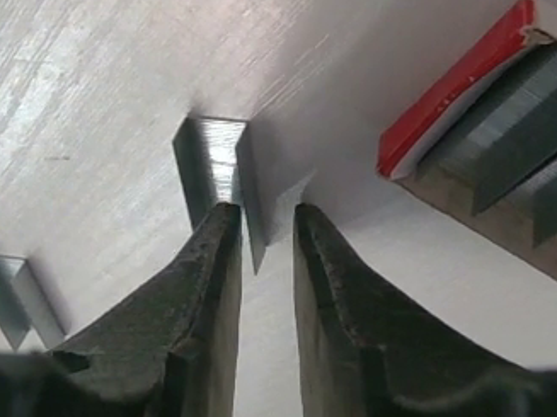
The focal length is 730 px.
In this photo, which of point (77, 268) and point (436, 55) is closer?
point (436, 55)

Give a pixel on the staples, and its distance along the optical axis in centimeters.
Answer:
(215, 169), 14.6 centimeters

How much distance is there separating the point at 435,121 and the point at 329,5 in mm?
25

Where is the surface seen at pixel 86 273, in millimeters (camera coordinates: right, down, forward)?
(-49, 16, 188)

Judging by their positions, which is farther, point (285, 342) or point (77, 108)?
point (285, 342)

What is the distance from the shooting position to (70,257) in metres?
0.185

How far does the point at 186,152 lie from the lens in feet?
0.474

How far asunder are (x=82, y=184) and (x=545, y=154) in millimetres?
98

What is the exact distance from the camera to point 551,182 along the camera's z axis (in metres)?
0.123

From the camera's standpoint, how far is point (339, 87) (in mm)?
126

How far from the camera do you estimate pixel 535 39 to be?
99 millimetres

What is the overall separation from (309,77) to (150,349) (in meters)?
0.063

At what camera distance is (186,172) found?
0.147 meters

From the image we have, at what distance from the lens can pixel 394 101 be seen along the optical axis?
12.5cm

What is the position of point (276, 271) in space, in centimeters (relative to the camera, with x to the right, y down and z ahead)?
(0.0, 1.4, 16.9)

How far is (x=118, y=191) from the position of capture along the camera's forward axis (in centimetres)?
16.1

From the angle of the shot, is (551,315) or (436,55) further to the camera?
(551,315)

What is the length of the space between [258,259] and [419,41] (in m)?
0.068
